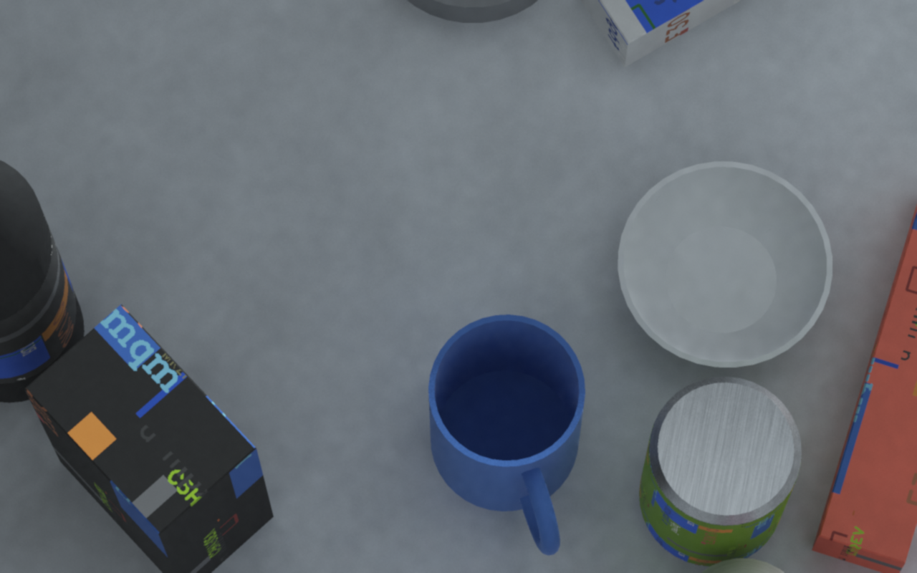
Prompt: Estimate depth: the mug near <507, 416>. (in centimetres) Roughly is fine. Tell me briefly.
Response: Maybe 182cm.

Prompt: Estimate depth: the can near <718, 470>. (in centimetres) Roughly is fine. Tell me briefly.
Response: Maybe 170cm.

Prompt: Estimate depth: the bowl near <725, 264>. (in centimetres) Roughly is fine. Tell me briefly.
Response: Maybe 184cm.

Prompt: Estimate depth: the box near <152, 448>. (in centimetres) Roughly is fine. Tell me briefly.
Response: Maybe 166cm.

Prompt: Estimate depth: point <745, 503>. (in centimetres) Roughly is fine. Tell me briefly.
Response: Maybe 170cm.

Prompt: Estimate depth: point <475, 347>. (in centimetres) Roughly is fine. Tell me briefly.
Response: Maybe 177cm.

